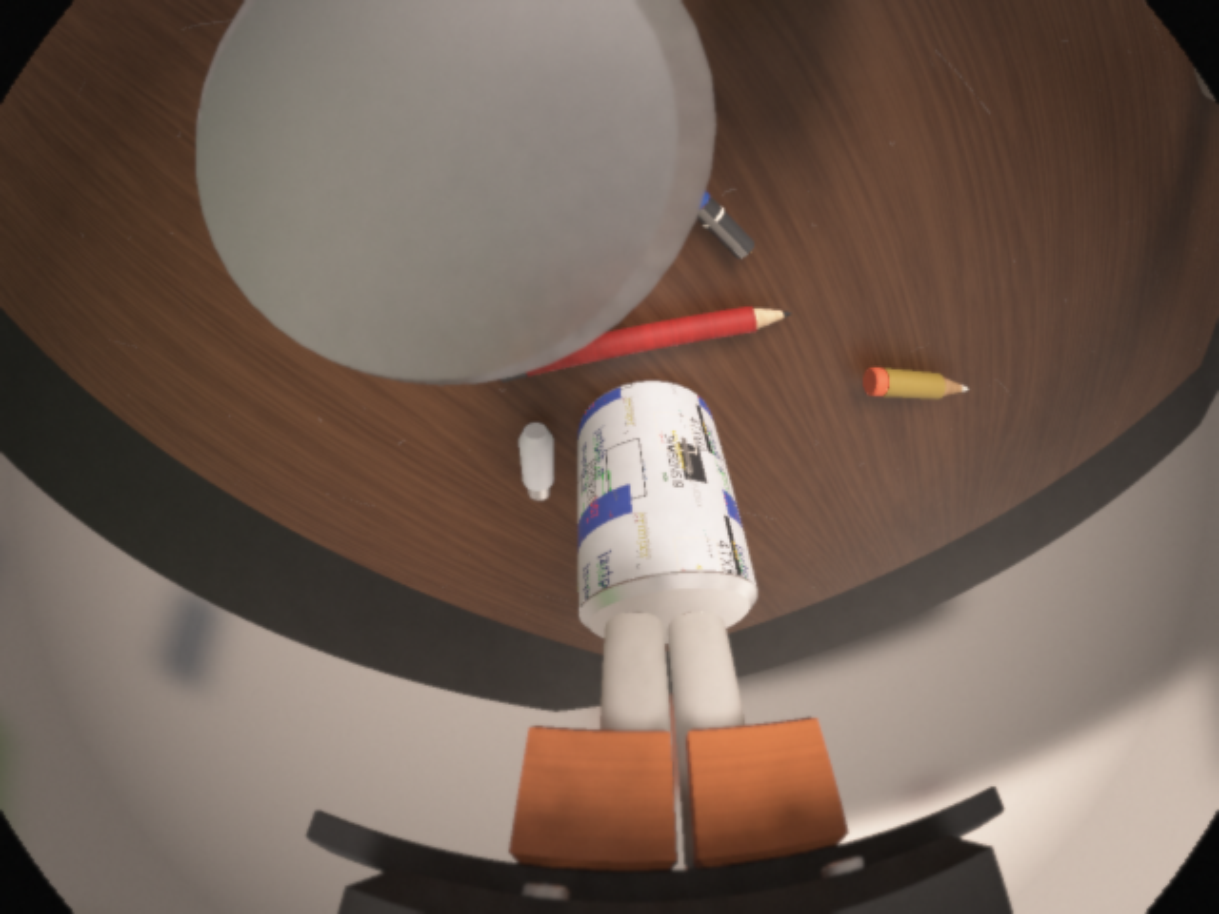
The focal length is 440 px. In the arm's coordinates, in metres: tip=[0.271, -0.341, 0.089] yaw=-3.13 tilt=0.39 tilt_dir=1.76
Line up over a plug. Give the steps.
Plug: pixel (538, 459)
Where the gripper would land: (622, 296)
Gap right in the image ≈ -0.046 m
Gap up in the image ≈ -0.083 m
Image right, in the arm's axes = (cos(yaw), sin(yaw)) = (cos(-3.13), sin(-3.13)) = (-1.000, -0.012)
Image up, in the arm's axes = (-sin(yaw), cos(yaw)) = (0.012, -1.000)
Move = gap right × image right + gap up × image up = -0.046 × (-1.000, -0.012) + (-0.083) × (0.012, -1.000) = (0.045, 0.084) m
New position = tip + move = (0.271, -0.341) + (0.045, 0.084) = (0.316, -0.257) m
Distance to move = √(0.045² + 0.084²) = 0.095 m
Lined up to begin with (within 0.02 m)? 0.095 ≥ 0.02, so no
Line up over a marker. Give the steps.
Marker: pixel (665, 336)
Where the gripper would land: (622, 296)
Gap right in the image ≈ 0.018 m
Gap up in the image ≈ -0.013 m
Image right, in the arm's axes = (cos(yaw), sin(yaw)) = (cos(-3.13), sin(-3.13)) = (-1.000, -0.012)
Image up, in the arm's axes = (-sin(yaw), cos(yaw)) = (0.012, -1.000)
Move = gap right × image right + gap up × image up = 0.018 × (-1.000, -0.012) + (-0.013) × (0.012, -1.000) = (-0.018, 0.013) m
New position = tip + move = (0.271, -0.341) + (-0.018, 0.013) = (0.253, -0.328) m
Distance to move = √((-0.018)² + 0.013²) = 0.022 m
Lined up to begin with (within 0.02 m)? 0.022 ≥ 0.02, so no
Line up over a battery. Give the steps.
Battery: pixel (724, 227)
Where the gripper would land: (622, 296)
Gap right in the image ≈ 0.037 m
Gap up in the image ≈ 0.037 m
Image right, in the arm's axes = (cos(yaw), sin(yaw)) = (cos(-3.13), sin(-3.13)) = (-1.000, -0.012)
Image up, in the arm's axes = (-sin(yaw), cos(yaw)) = (0.012, -1.000)
Move = gap right × image right + gap up × image up = 0.037 × (-1.000, -0.012) + 0.037 × (0.012, -1.000) = (-0.037, -0.037) m
New position = tip + move = (0.271, -0.341) + (-0.037, -0.037) = (0.234, -0.378) m
Distance to move = √((-0.037)² + (-0.037)²) = 0.052 m
Lined up to begin with (within 0.02 m)? 0.052 ≥ 0.02, so no
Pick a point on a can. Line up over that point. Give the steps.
Can: pixel (658, 511)
Where the gripper would land: (622, 296)
Gap right in the image ≈ 0.007 m
Gap up in the image ≈ -0.044 m
Image right, in the arm's axes = (cos(yaw), sin(yaw)) = (cos(-3.13), sin(-3.13)) = (-1.000, -0.012)
Image up, in the arm's axes = (-sin(yaw), cos(yaw)) = (0.012, -1.000)
Move = gap right × image right + gap up × image up = 0.007 × (-1.000, -0.012) + (-0.044) × (0.012, -1.000) = (-0.008, 0.044) m
New position = tip + move = (0.271, -0.341) + (-0.008, 0.044) = (0.263, -0.297) m
Distance to move = √((-0.008)² + 0.044²) = 0.045 m
Lined up to begin with (within 0.02 m)? 0.045 ≥ 0.02, so no
